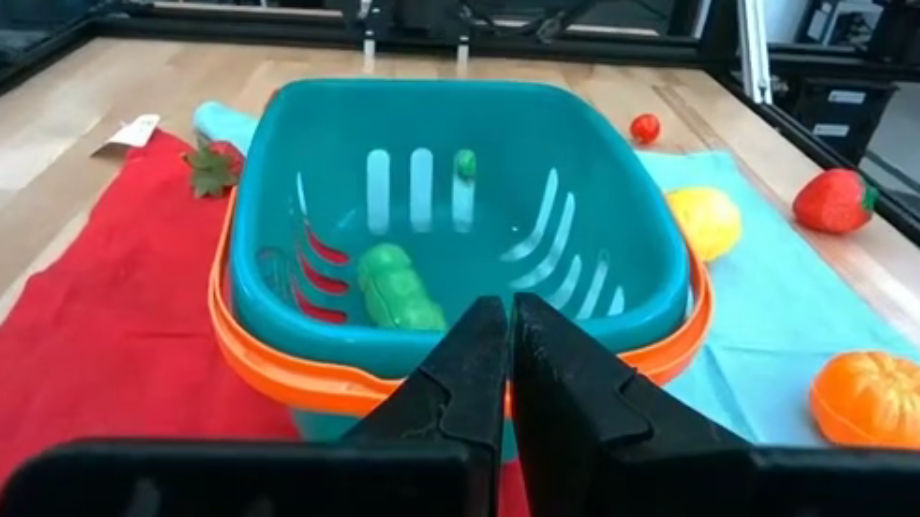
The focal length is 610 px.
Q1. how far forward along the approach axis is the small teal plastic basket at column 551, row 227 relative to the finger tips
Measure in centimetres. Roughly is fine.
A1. 22 cm in the pointing direction.

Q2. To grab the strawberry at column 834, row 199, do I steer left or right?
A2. Pretty sure it's right.

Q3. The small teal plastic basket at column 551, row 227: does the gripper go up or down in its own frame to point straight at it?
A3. You'd move down.

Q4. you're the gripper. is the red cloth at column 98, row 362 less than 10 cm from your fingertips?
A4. no

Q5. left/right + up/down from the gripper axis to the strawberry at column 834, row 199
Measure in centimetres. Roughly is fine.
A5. You'd move 25 cm right and 7 cm down.

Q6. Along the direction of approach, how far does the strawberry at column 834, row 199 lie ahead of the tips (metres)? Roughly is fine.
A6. It's 0.29 m.

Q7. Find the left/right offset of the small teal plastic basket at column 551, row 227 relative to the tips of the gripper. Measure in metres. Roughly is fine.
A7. About 0.05 m right.

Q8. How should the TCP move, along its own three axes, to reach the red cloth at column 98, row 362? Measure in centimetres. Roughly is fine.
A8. It's 17 cm left, 10 cm down and 13 cm forward in the gripper's frame.

